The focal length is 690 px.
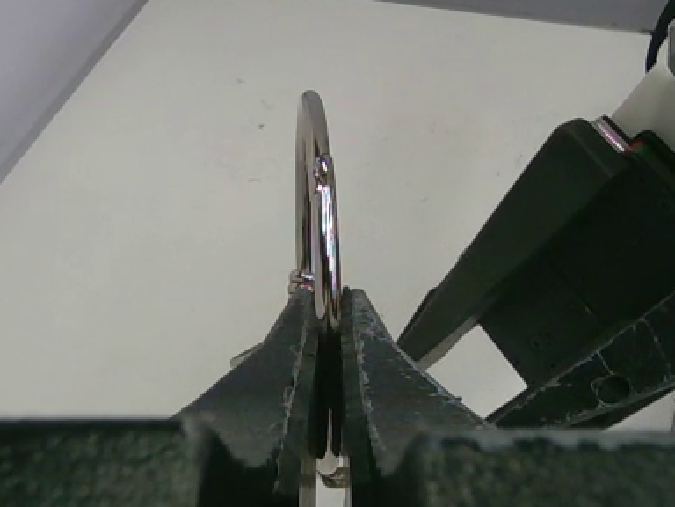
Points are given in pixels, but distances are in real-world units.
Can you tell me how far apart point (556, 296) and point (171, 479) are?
21.3cm

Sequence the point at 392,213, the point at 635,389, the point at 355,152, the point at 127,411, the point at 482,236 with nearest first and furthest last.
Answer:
the point at 635,389 < the point at 482,236 < the point at 127,411 < the point at 392,213 < the point at 355,152

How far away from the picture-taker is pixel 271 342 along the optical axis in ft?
0.360

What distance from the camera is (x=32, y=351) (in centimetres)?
63.6

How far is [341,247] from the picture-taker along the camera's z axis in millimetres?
639

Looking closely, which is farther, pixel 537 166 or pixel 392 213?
pixel 392 213

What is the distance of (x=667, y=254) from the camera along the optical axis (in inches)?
7.74

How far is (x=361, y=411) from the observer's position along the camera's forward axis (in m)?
0.084

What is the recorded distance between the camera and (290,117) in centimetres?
74.0

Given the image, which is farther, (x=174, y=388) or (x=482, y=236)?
(x=174, y=388)

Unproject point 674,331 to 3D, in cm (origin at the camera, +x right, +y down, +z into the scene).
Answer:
(9.1, 2.1, 18.8)

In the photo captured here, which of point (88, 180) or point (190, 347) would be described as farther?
point (88, 180)

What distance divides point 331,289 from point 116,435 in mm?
100

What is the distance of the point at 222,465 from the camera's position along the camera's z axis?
0.037 meters

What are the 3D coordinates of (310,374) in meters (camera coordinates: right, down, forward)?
(-0.004, 0.017, 0.099)

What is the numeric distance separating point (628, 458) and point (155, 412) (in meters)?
0.587

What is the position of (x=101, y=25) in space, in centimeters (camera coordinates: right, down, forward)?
(-30.5, -29.4, 87.2)

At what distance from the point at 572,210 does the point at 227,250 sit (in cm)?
49.0

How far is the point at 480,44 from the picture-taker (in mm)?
751

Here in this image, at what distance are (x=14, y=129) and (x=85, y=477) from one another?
849 millimetres

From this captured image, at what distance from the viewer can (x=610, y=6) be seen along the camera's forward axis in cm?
76.3

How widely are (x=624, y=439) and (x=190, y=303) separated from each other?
0.619m

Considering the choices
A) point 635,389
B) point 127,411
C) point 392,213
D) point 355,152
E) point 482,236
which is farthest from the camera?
point 355,152
